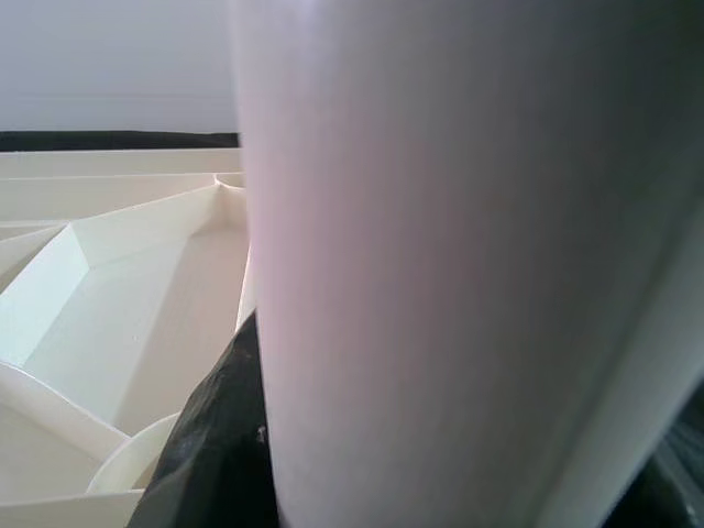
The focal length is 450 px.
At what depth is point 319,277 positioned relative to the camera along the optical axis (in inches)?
2.23

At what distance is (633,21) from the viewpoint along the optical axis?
0.039m

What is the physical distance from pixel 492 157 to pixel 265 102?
0.134ft

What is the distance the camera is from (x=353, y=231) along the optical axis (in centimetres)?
5.2

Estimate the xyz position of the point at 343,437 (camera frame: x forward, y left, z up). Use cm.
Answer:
(6.1, 0.1, -2.5)

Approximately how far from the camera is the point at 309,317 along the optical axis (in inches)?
2.39

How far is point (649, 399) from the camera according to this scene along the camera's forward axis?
6.1cm

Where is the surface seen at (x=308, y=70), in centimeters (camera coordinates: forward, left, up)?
(5.0, 0.5, 2.1)

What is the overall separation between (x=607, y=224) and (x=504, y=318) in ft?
0.046

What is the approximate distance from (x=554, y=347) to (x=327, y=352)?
28 millimetres

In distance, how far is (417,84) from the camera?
0.045 metres

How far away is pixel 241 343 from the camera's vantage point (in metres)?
0.074

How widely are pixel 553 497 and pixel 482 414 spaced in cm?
2.1

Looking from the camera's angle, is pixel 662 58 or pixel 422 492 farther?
pixel 422 492

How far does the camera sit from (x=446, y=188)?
0.151 feet

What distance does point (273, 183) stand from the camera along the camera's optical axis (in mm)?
62

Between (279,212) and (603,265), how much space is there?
0.125 feet

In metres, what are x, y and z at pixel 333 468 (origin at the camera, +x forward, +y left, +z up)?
(0.064, 0.003, -0.030)

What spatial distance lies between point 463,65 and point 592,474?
5.8 cm
